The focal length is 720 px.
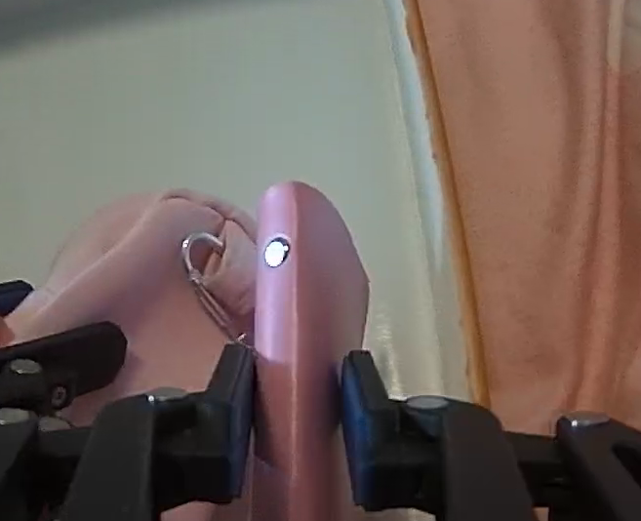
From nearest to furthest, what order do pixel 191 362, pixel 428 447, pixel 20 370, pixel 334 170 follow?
1. pixel 428 447
2. pixel 20 370
3. pixel 191 362
4. pixel 334 170

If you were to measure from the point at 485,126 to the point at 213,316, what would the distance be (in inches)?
4.98

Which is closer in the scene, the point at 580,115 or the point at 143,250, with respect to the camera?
the point at 143,250

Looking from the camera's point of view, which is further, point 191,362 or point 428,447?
point 191,362

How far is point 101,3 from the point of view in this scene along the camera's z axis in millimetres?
341

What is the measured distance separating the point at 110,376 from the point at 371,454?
11.1 cm

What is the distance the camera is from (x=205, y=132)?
0.990ft

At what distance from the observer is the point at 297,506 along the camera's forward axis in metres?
0.119

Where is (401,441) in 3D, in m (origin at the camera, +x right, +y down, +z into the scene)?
(0.011, 0.025, 0.098)

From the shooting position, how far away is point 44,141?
31.6 centimetres

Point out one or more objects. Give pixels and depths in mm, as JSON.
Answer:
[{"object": "smooth pink strap", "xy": [300, 308], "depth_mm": 138}]

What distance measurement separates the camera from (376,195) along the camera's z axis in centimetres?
27.5

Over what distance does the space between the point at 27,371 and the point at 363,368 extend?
0.081 metres

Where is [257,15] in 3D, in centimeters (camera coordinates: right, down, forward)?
(-2.9, -11.2, 32.2)

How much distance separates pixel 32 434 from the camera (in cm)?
8.3

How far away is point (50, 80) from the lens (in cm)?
33.0

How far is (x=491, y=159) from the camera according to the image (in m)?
0.259

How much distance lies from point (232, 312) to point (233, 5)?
0.177 meters
